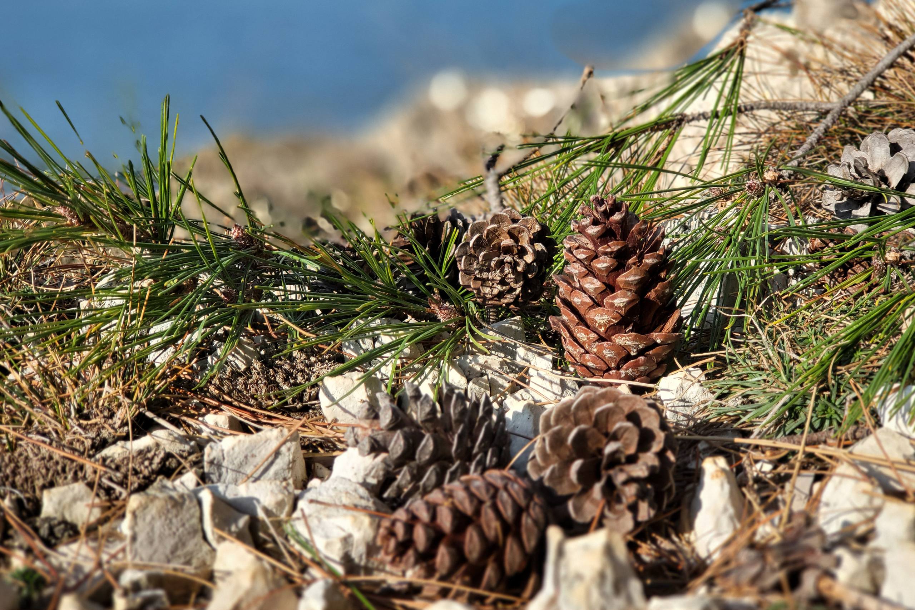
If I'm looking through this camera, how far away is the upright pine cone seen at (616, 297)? 37.0 cm.
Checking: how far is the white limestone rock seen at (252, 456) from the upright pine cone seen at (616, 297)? 16.4 cm.
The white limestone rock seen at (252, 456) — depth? 33.8 cm.
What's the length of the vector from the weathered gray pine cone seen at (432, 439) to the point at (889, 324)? 18.2 cm.
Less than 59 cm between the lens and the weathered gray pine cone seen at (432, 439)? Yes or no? Yes.
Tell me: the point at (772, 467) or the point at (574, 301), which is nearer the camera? The point at (772, 467).
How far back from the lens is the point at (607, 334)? 37.7 cm.
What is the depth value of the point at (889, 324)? 33.4 cm.
